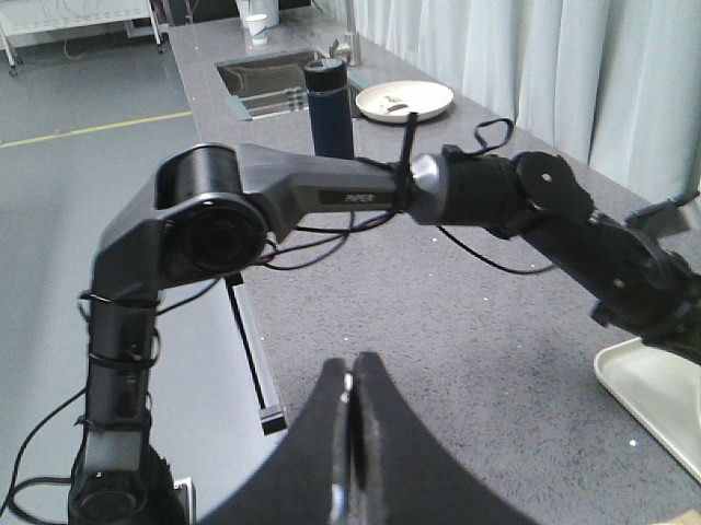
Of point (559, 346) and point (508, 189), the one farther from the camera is point (559, 346).
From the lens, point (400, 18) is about 156.5 cm away.
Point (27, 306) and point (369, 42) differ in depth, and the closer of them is point (369, 42).
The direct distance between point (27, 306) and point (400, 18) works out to 177.7 cm.
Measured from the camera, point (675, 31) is 72.7 cm away.
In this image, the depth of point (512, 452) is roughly 50.7 cm.
